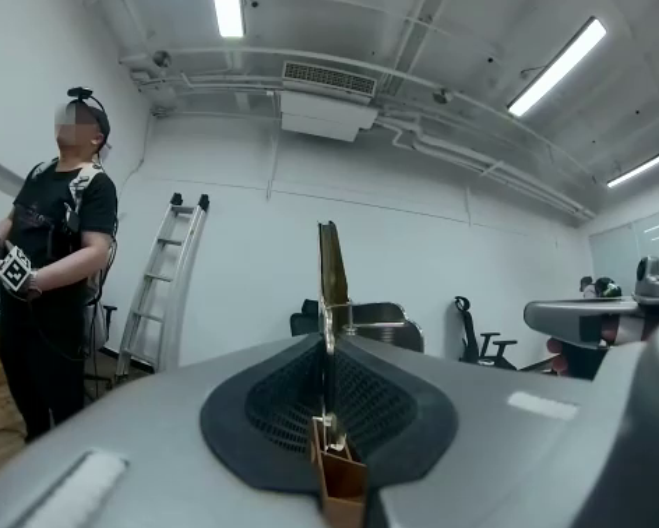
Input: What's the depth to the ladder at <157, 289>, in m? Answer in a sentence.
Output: The depth of the ladder at <157, 289> is 6.00 m.
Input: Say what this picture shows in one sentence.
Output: A wide-angle view across a grey surface with a dark perforated piece and a small brown open box on it, in a white-walled room with a person standing on the left.
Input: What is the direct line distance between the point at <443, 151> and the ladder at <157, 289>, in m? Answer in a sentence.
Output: The direct distance between the point at <443, 151> and the ladder at <157, 289> works out to 11.85 m.
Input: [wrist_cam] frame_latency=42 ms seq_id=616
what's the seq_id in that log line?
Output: 616
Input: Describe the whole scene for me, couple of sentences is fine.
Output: The camera looks over a grey surface with a black perforated piece in the middle, a thin upright gold-toned object and a small brown open-topped box. A person in a black t-shirt with gear on their head and a black-and-white marker cube at their hand stands on the left, near a ladder leaning on a white wall. There are office chairs further back, and pipes, an air conditioning unit and strip lights overhead.
